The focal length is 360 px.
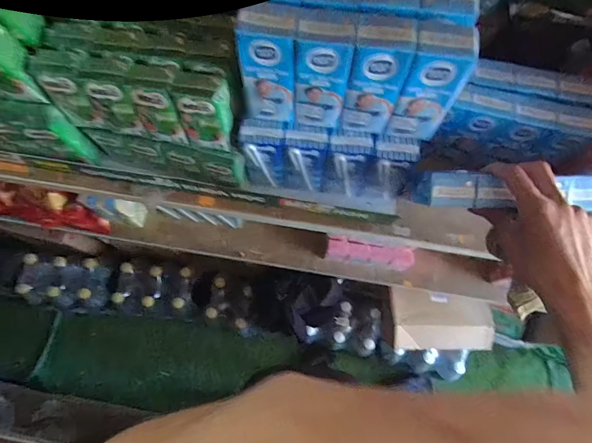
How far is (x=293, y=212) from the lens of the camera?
50.0cm

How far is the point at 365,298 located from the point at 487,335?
0.41m

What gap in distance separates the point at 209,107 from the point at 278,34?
106 mm

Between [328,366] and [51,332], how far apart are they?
104.0 cm

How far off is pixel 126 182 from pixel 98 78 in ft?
0.58

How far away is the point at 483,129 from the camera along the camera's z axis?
0.44 metres

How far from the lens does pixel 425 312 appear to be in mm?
1251

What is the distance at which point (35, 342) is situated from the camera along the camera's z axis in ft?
4.39

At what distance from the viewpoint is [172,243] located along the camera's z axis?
36.88 inches

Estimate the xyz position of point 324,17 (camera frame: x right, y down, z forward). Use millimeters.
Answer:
(24, -175, 308)

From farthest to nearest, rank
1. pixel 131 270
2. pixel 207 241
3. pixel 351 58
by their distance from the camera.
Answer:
pixel 131 270, pixel 207 241, pixel 351 58

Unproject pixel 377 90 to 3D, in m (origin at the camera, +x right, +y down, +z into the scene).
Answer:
(0.077, -0.124, 0.339)

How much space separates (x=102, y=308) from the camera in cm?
118.4

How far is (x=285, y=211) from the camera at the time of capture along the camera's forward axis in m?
0.50

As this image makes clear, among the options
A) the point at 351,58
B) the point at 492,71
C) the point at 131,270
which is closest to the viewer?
the point at 351,58

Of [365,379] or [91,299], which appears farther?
[365,379]

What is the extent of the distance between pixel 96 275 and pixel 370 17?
45.14 inches

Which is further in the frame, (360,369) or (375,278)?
(360,369)

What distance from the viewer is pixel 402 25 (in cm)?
30.6

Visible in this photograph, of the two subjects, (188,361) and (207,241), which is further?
(188,361)

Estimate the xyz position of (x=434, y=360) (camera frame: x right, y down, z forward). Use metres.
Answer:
(0.411, 0.412, 1.063)

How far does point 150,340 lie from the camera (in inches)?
54.46

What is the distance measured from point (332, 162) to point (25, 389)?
56.74 inches
